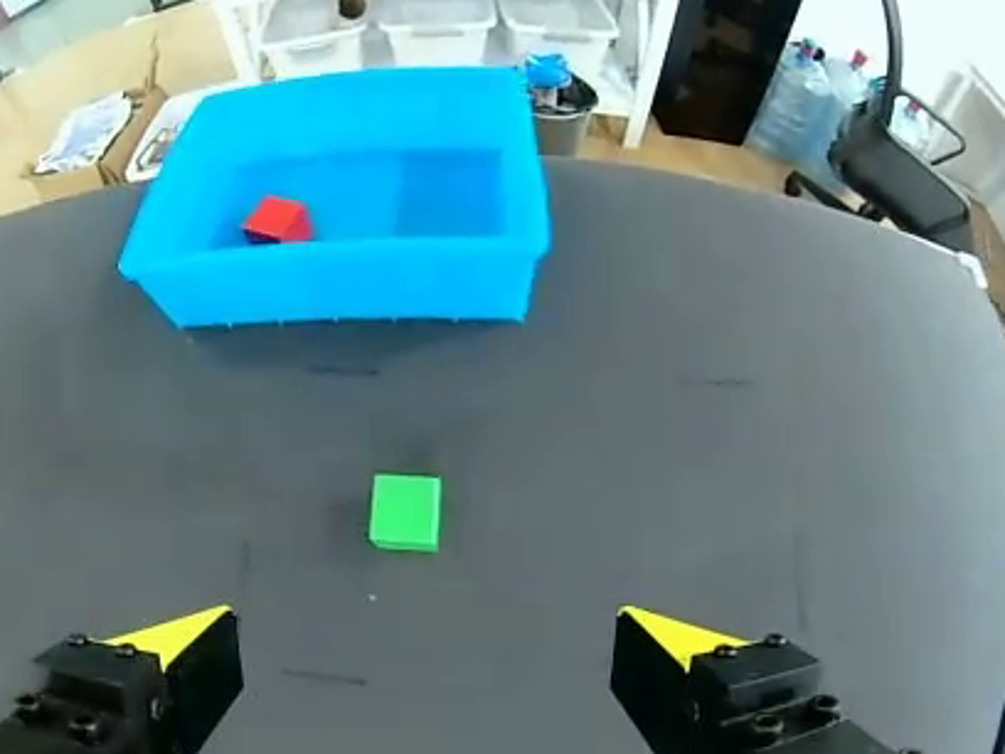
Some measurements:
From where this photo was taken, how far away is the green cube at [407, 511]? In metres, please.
Approximately 0.223 metres.
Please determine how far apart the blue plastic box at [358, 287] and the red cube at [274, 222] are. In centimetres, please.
7.9 centimetres or so.
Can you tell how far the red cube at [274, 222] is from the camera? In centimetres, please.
Approximately 27.9 centimetres.
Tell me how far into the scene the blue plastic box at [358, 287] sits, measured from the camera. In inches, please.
About 10.1 inches.
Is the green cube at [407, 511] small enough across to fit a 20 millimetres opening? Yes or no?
no
